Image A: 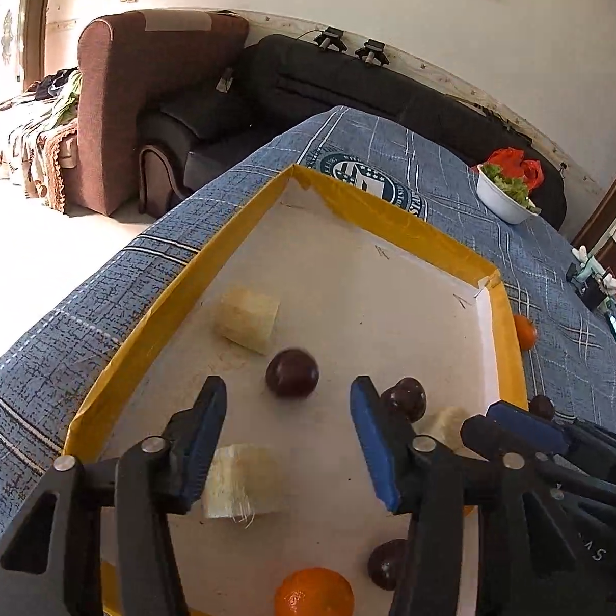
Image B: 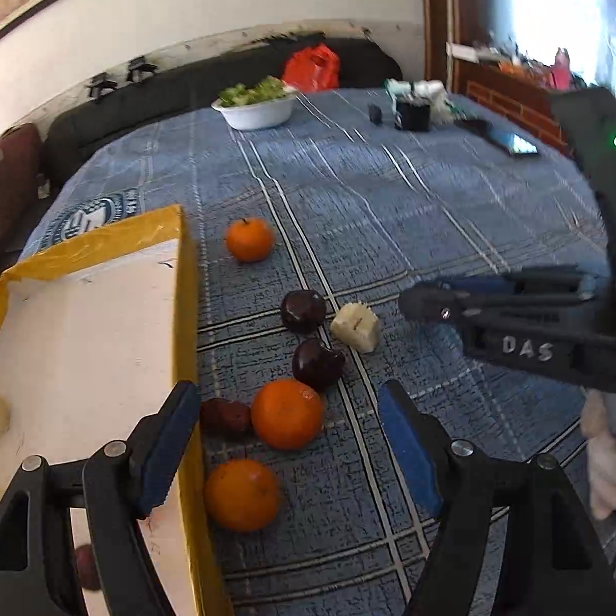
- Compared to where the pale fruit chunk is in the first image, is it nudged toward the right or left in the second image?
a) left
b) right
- b
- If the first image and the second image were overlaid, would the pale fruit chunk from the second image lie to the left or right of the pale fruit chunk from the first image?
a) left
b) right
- b
